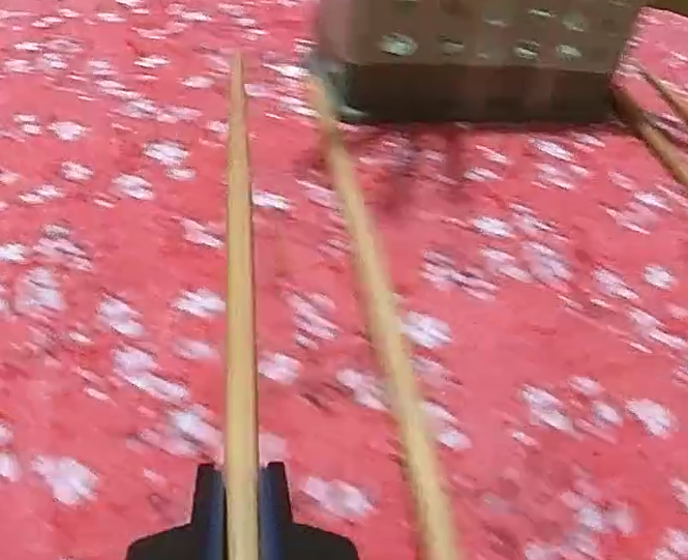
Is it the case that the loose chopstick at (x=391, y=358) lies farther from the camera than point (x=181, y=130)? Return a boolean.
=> False
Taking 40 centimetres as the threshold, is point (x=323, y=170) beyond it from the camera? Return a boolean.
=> False
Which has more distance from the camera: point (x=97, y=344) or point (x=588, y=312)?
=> Point (x=588, y=312).
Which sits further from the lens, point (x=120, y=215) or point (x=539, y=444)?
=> Point (x=120, y=215).
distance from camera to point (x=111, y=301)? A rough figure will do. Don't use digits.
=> Sixteen centimetres.
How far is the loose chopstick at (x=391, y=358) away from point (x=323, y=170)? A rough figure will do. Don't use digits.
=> Eight centimetres.
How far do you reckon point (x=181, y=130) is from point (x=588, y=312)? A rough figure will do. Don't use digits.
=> Fourteen centimetres.
